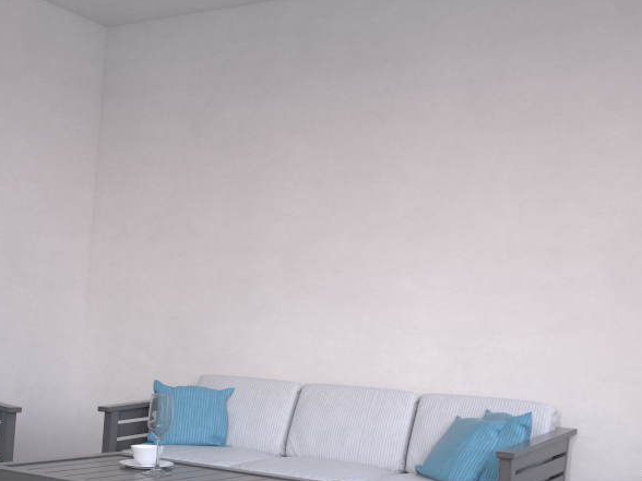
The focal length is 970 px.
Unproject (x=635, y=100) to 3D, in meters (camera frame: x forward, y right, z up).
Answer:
(4.41, 1.43, 0.64)

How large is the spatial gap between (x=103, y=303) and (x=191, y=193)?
926mm

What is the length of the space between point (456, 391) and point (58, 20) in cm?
328

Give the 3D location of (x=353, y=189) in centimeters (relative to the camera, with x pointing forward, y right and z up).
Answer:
(515, 17, 27)

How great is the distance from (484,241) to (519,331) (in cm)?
47

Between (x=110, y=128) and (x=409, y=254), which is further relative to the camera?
(x=110, y=128)

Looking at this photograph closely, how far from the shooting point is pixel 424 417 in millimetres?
4512

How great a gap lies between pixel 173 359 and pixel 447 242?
6.04 feet

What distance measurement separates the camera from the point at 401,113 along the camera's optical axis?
199 inches

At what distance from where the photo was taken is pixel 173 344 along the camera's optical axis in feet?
18.6

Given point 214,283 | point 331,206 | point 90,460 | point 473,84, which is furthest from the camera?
point 214,283

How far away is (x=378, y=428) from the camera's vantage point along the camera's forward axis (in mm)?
4589

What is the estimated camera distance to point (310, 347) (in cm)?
517

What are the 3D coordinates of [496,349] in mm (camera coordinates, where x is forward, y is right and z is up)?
(4618, 841, -524)

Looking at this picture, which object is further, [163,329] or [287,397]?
[163,329]

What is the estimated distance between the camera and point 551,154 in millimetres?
4592

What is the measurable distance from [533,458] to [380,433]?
895 mm

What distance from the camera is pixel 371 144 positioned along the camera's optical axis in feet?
16.8

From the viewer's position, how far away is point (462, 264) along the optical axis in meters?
4.76

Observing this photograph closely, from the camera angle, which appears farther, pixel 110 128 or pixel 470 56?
pixel 110 128

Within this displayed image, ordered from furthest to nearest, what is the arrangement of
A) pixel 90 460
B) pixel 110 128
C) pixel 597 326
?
pixel 110 128 > pixel 597 326 > pixel 90 460

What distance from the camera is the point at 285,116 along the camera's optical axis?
544 cm

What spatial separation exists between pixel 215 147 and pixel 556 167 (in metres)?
2.05
